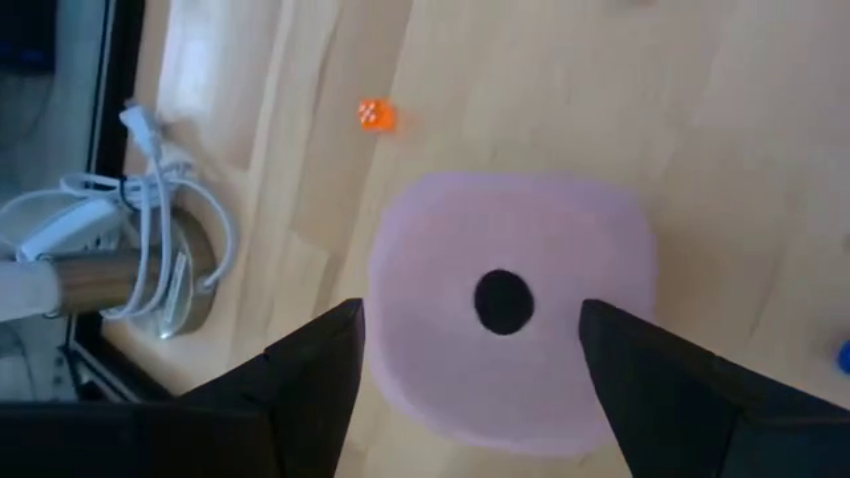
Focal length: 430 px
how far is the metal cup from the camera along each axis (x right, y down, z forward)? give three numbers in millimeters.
(-182, 21, 257)
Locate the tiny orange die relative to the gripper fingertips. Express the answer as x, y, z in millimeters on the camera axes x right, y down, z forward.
(-36, -83, 106)
